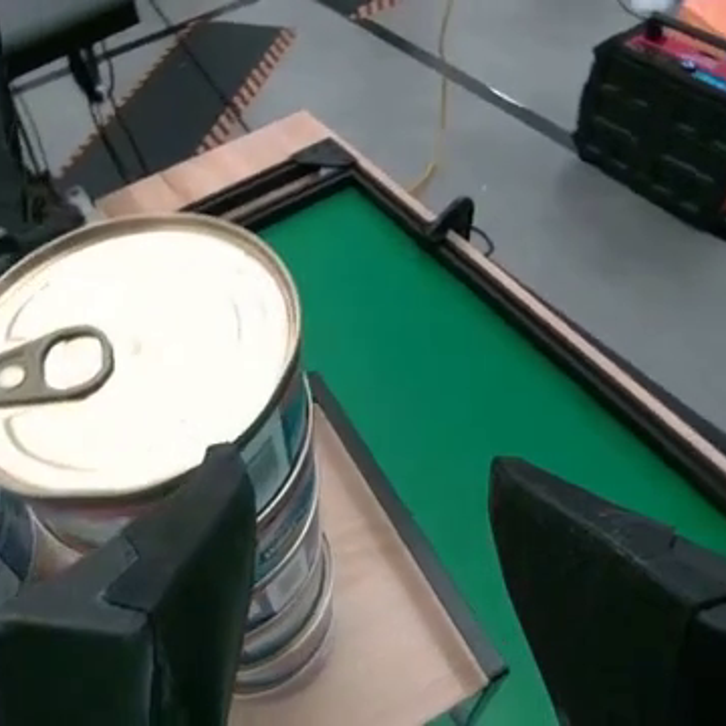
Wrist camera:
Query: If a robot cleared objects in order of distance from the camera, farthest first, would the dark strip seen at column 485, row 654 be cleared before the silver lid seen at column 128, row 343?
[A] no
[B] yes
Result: [B] yes
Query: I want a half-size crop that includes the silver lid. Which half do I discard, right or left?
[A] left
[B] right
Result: [B] right
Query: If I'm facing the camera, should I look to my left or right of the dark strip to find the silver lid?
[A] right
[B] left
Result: [A] right
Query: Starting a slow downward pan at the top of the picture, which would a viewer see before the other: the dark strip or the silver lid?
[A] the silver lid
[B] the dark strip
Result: [A] the silver lid
